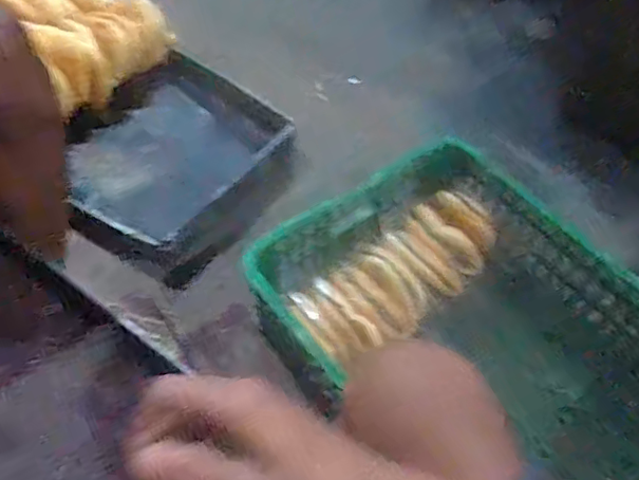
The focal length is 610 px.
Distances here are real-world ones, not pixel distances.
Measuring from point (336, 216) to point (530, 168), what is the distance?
553 millimetres

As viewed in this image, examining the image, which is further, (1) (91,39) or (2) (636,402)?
(1) (91,39)

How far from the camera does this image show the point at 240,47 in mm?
2130

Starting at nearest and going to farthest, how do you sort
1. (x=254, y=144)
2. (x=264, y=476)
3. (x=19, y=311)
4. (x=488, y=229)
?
(x=264, y=476)
(x=19, y=311)
(x=488, y=229)
(x=254, y=144)

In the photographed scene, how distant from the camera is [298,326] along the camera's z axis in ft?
2.530

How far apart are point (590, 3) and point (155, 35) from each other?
2.507 ft

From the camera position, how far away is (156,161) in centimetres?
112.8

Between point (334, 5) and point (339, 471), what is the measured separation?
1710 millimetres

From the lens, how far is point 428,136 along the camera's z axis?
4.835ft

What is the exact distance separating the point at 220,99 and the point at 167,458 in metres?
0.965

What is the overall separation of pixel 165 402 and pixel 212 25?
2.068 metres

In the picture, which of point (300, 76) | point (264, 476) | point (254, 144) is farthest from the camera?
point (300, 76)

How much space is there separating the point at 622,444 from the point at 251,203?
65.3 cm

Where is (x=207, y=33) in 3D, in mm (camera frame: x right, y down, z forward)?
(-400, -738, 2173)

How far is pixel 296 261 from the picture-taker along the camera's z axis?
882 millimetres

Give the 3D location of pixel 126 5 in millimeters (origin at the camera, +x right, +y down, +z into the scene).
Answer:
(-367, -444, 1153)

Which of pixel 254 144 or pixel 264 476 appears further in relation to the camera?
pixel 254 144

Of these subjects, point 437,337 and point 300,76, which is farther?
point 300,76

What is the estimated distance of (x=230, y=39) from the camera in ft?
6.965

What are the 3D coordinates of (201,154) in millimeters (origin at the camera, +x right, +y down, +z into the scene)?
(-218, -157, 1122)

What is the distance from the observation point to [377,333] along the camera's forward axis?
0.860 meters

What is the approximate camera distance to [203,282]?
97.0 cm

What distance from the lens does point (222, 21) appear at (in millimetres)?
2114
